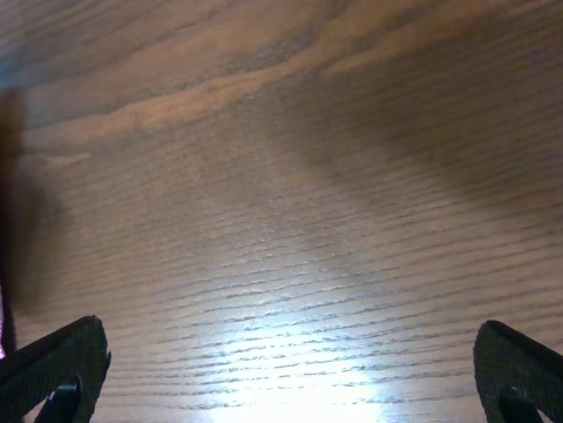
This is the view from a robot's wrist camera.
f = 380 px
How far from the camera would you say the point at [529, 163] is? 150 mm
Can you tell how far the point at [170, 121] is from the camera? 200 mm
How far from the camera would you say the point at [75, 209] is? 220 mm
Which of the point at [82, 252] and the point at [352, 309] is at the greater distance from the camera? the point at [82, 252]
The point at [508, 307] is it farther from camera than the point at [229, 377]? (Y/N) N
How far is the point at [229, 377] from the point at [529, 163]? 168 mm
